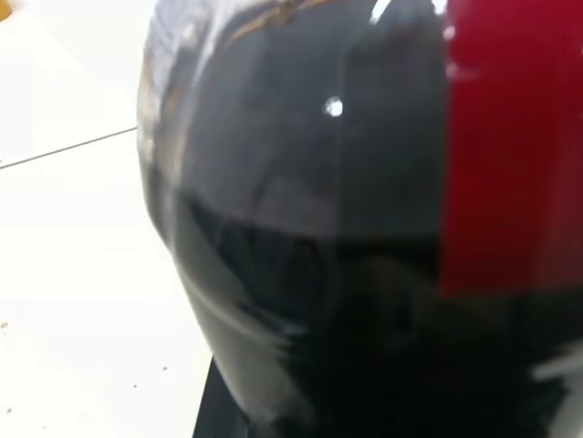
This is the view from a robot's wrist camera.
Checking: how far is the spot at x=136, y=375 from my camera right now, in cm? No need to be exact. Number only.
13
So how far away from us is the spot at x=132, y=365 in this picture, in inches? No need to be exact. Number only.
5
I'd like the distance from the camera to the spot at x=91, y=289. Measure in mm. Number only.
161
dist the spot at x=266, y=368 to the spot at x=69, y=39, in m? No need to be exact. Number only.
0.35
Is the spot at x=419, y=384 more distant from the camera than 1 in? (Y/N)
Y
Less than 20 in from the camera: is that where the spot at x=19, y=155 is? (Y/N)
Y
